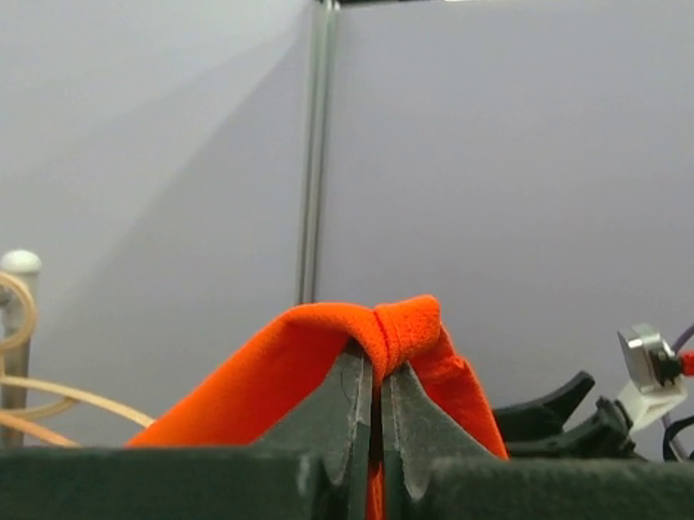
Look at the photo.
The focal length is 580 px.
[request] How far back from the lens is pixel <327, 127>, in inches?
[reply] about 40.2 inches
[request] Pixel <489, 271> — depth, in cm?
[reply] about 87.7 centimeters
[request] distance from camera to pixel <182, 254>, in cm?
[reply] about 84.2 centimeters
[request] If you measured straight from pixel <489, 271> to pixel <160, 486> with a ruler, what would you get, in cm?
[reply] about 87.5 centimeters
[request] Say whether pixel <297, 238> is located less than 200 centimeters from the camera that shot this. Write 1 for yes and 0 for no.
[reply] 1
